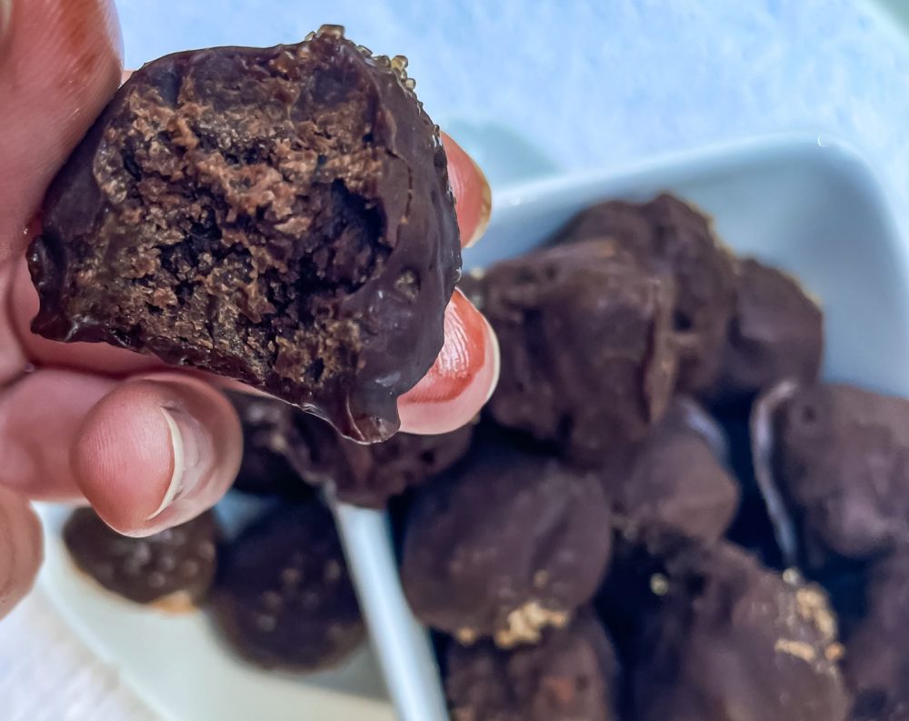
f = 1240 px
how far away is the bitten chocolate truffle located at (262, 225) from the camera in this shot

10.6 centimetres

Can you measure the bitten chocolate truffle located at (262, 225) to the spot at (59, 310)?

2.1 centimetres

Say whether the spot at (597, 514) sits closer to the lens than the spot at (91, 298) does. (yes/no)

No

